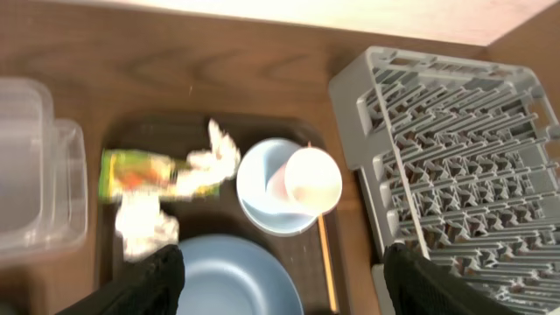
- Looking at this photo, what's the depth of the spot at pixel (x=304, y=141)?
1) 239.9 cm
2) 77.9 cm
3) 44.4 cm
4) 136.7 cm
- 3) 44.4 cm
- Say the depth of the spot at pixel (x=80, y=20).
1) 37.3 cm
2) 65.2 cm
- 1) 37.3 cm
- Out of the spot at pixel (x=150, y=262) and the spot at pixel (x=379, y=48), which is closer in?
1) the spot at pixel (x=150, y=262)
2) the spot at pixel (x=379, y=48)
- 1) the spot at pixel (x=150, y=262)
- The spot at pixel (x=80, y=20) to the spot at pixel (x=208, y=205), how far?
1) 29.9 cm
2) 13.8 cm
- 1) 29.9 cm
- distance camera the spot at pixel (x=208, y=205)
1) 7.6 cm
2) 16.6 cm
3) 78.9 cm
4) 36.2 cm
- 4) 36.2 cm
- If I'm looking through this camera, how far away is the spot at pixel (x=514, y=136)?
1) 60.0 cm
2) 89.0 cm
- 1) 60.0 cm
- Less than 12 cm from the camera: is that where the spot at pixel (x=1, y=225) is?
1) No
2) Yes
- 1) No
- How far apart are the spot at pixel (x=150, y=262) and the spot at pixel (x=304, y=141) in real space, point to point?
1) 17.8 cm
2) 37.7 cm
3) 8.4 cm
4) 4.0 cm
- 2) 37.7 cm
